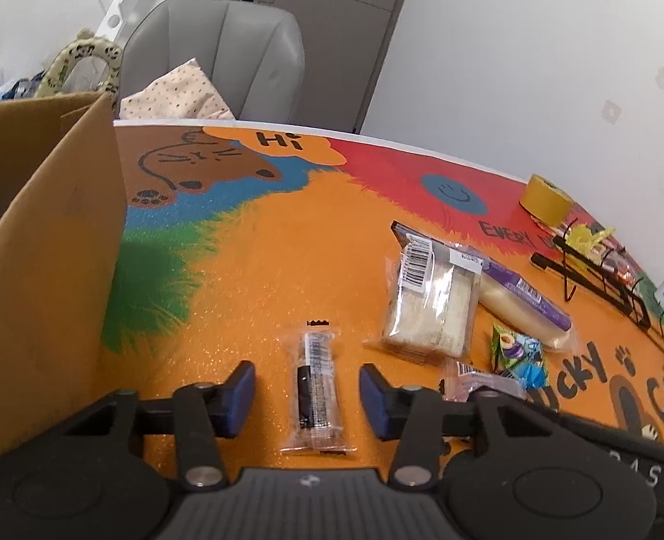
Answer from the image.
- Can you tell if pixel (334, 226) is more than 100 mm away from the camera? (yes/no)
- Yes
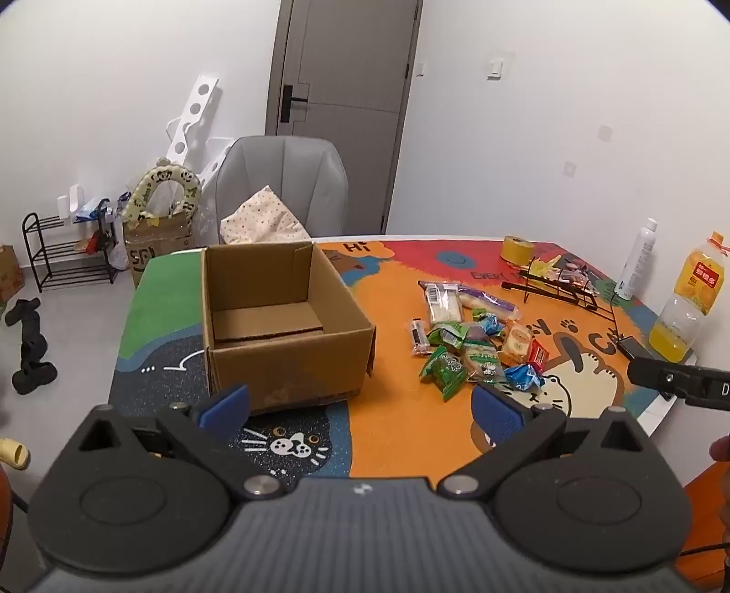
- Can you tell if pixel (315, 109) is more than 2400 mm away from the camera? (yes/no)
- No
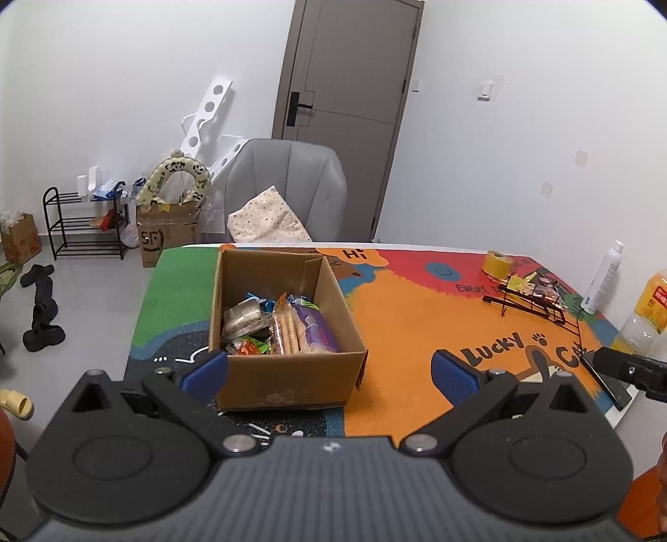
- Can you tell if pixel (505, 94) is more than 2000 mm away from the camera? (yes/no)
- No
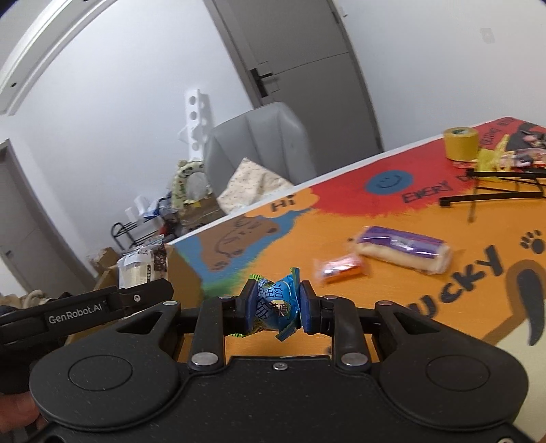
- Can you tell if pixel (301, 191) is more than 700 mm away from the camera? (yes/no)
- No
